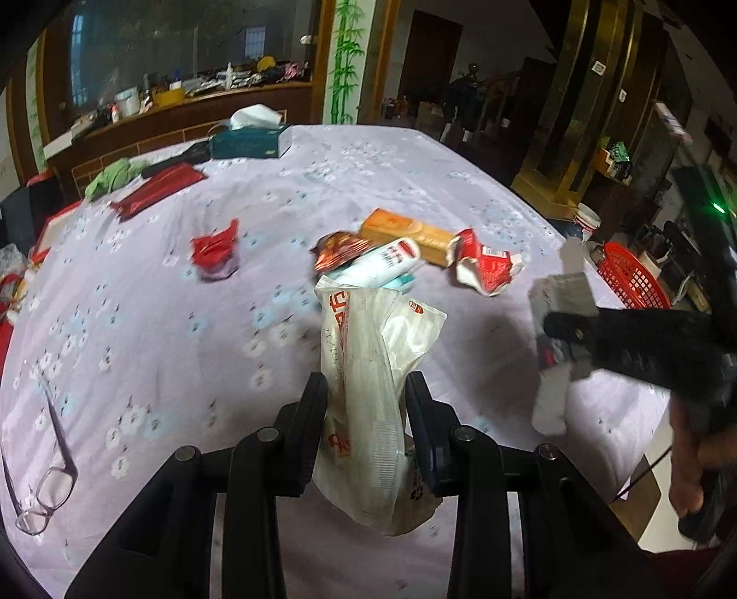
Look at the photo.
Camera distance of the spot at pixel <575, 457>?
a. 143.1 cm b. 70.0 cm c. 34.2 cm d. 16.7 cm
d.
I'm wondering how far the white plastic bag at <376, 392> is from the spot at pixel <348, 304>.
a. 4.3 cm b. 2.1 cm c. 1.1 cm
a.
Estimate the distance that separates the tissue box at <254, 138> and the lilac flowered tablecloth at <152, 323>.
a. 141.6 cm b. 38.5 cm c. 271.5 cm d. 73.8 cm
b.
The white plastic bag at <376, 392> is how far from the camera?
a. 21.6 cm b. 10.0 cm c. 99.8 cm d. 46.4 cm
b.
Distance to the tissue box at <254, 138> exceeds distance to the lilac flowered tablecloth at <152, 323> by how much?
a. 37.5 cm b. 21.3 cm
b.
